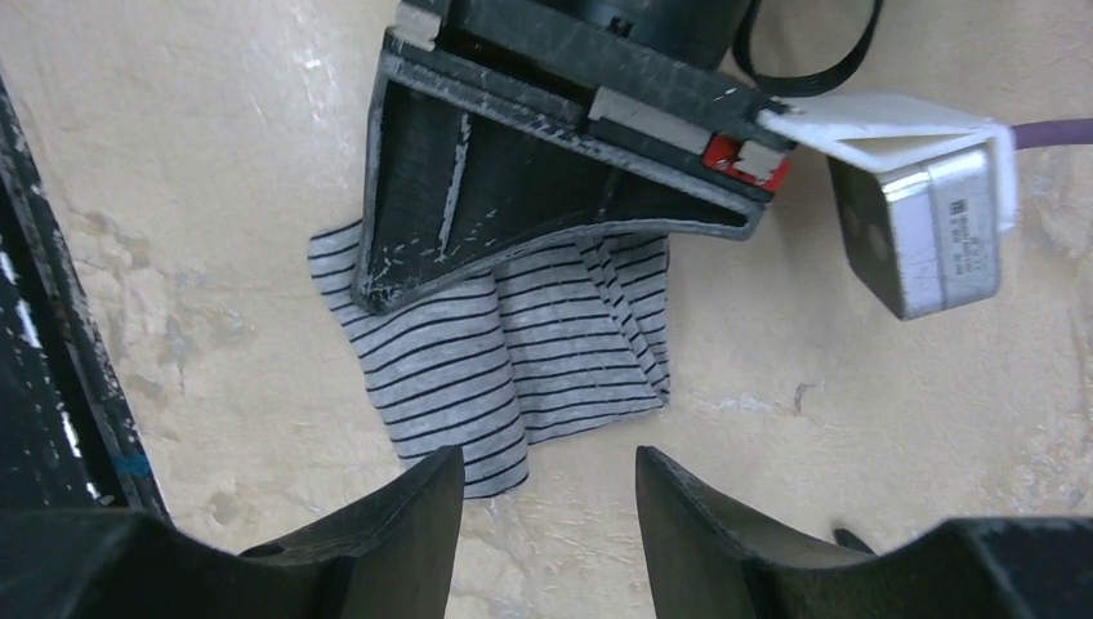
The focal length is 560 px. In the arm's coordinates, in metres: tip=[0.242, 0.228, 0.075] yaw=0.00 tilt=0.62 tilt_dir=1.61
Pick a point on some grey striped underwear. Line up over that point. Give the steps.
Grey striped underwear: pixel (521, 360)
Where the gripper would land: (553, 398)
Error right in the picture ≈ -0.011 m
Error up in the picture ≈ 0.014 m
Picture right, in the arm's axes = (cos(yaw), sin(yaw)) = (cos(0.00), sin(0.00)) = (1.000, 0.000)
Picture up, in the arm's axes = (-sin(yaw), cos(yaw)) = (0.000, 1.000)
Move = error right * picture right + error up * picture up = -0.011 * (1.000, 0.000) + 0.014 * (0.000, 1.000) = (-0.011, 0.014) m
Target = tip + move = (0.242, 0.228) + (-0.011, 0.014) = (0.231, 0.242) m
Length of the move = sqrt((-0.011)^2 + 0.014^2) = 0.018 m
Lined up before moving (within 0.02 m)? 0.018 < 0.02, so yes
